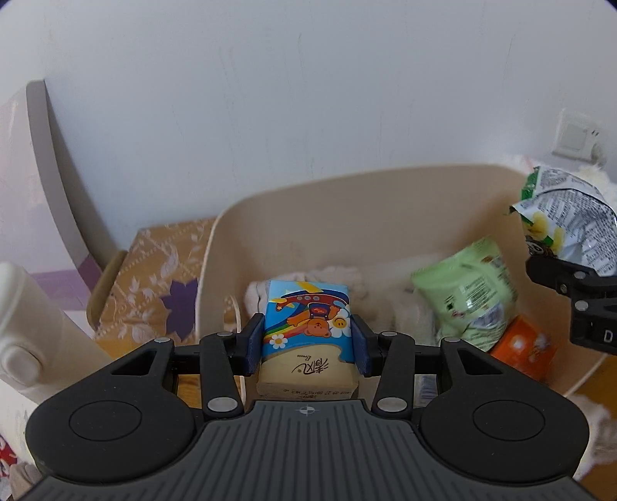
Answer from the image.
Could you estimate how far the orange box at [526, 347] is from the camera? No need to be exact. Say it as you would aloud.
sixteen centimetres
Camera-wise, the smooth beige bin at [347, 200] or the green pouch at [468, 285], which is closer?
the green pouch
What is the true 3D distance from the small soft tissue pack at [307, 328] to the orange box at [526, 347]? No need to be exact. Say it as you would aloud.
eighteen centimetres
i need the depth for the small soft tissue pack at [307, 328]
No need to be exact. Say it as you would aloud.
thirteen centimetres
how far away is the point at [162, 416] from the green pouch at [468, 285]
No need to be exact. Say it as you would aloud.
twenty centimetres
